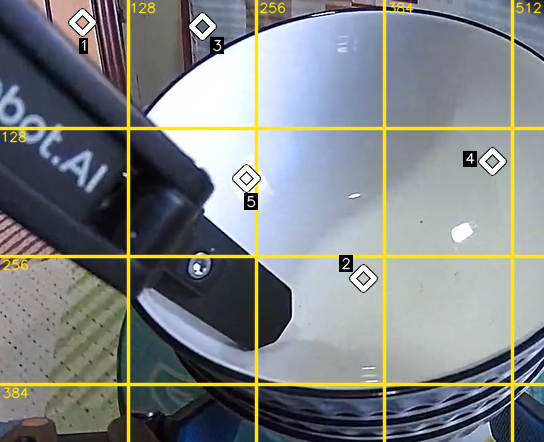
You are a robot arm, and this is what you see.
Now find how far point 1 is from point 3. 42.1 inches
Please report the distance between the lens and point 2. 5.5 inches
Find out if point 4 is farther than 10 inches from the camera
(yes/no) no
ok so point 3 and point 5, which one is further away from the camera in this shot point 3
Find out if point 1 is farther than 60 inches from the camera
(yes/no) no
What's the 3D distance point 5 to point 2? 1.7 inches
